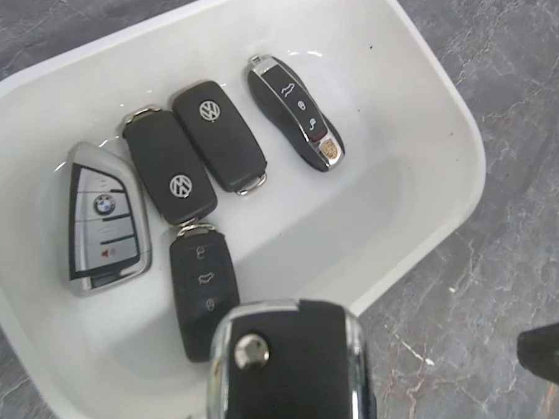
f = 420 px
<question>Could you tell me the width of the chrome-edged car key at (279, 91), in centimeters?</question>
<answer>2.8 centimeters</answer>
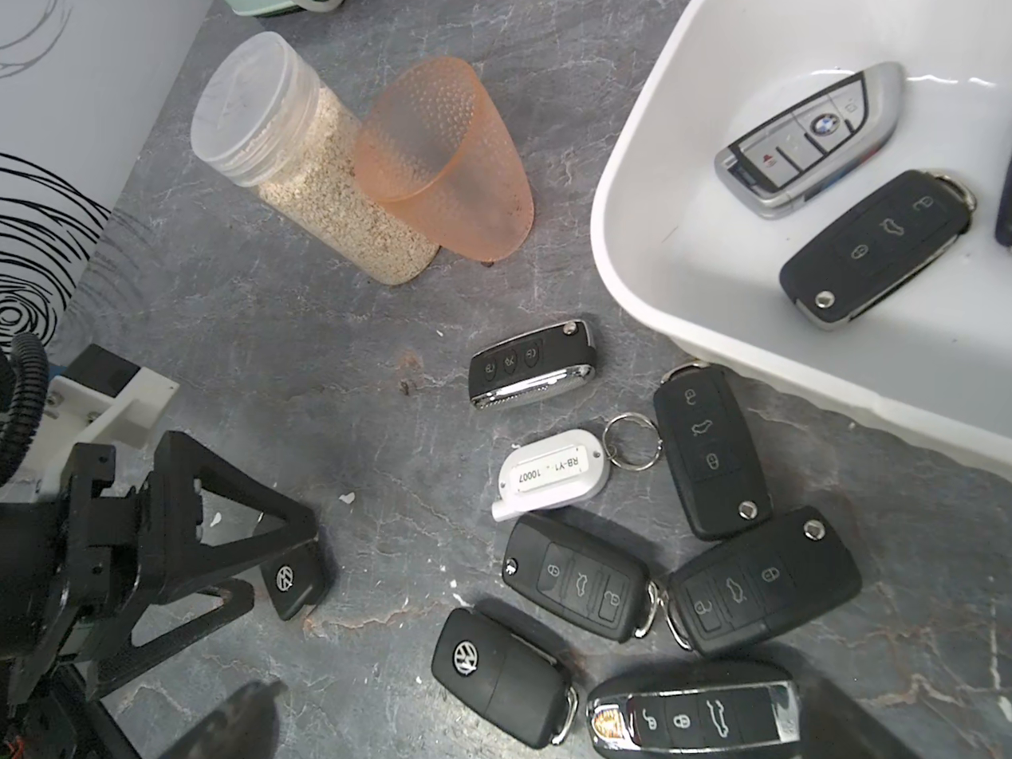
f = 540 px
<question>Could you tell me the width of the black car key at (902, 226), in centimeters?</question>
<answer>3.4 centimeters</answer>
